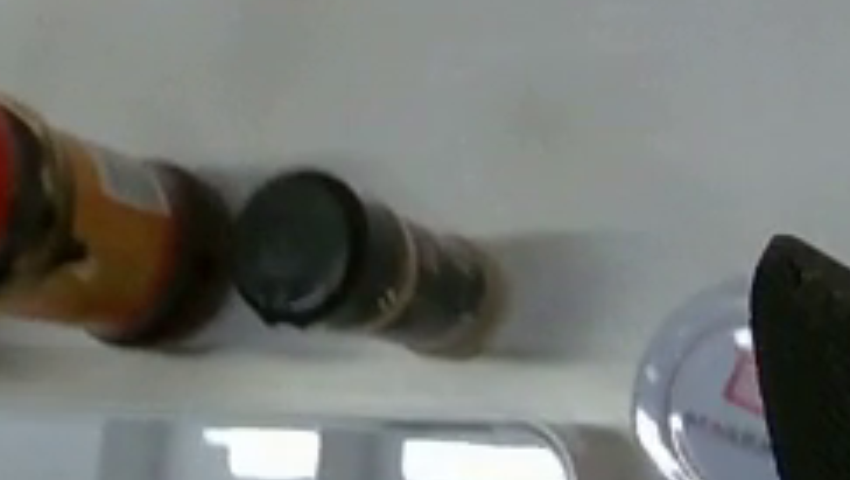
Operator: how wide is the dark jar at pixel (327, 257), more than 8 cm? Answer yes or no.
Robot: no
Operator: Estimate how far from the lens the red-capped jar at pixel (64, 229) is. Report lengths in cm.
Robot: 39.2
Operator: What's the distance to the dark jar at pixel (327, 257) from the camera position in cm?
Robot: 34.9
